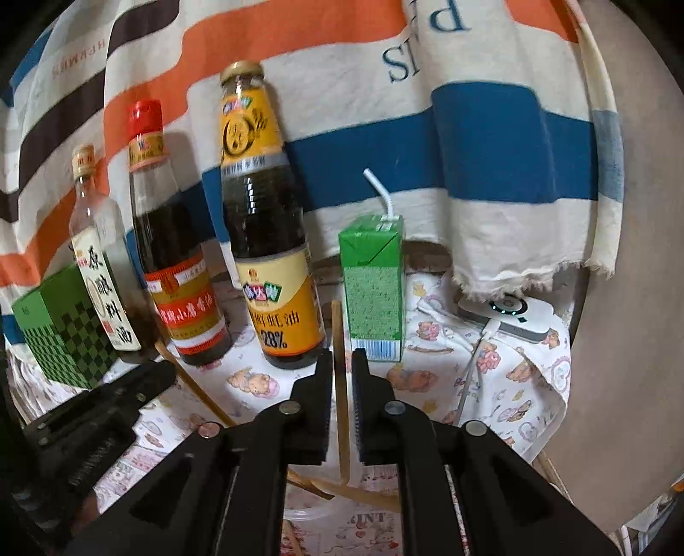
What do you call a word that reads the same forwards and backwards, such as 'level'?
A palindrome
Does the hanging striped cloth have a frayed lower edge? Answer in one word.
Yes
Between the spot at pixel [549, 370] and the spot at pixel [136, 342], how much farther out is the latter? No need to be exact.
4 centimetres
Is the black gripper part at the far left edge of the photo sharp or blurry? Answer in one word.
Blurry
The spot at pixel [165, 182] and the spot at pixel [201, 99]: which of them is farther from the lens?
The spot at pixel [165, 182]
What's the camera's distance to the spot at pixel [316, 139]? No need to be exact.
18 centimetres
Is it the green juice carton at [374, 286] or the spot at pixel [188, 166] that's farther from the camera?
The spot at pixel [188, 166]
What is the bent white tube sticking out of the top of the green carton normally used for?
It is used for sipping a drink from the carton.
